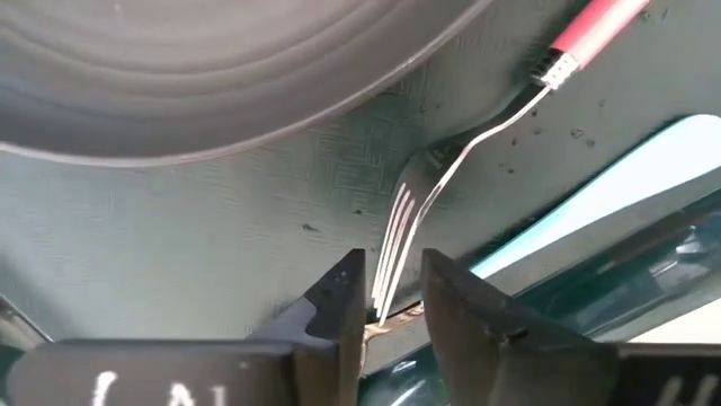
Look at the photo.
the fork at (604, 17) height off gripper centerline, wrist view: 2.8 in up
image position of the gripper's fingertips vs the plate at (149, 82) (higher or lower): lower
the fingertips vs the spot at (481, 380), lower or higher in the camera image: higher
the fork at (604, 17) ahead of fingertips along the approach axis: 0.6 in
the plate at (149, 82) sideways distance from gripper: 3.2 in to the left
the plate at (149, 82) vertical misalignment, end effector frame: 2.1 in up
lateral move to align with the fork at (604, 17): 2.2 in to the right
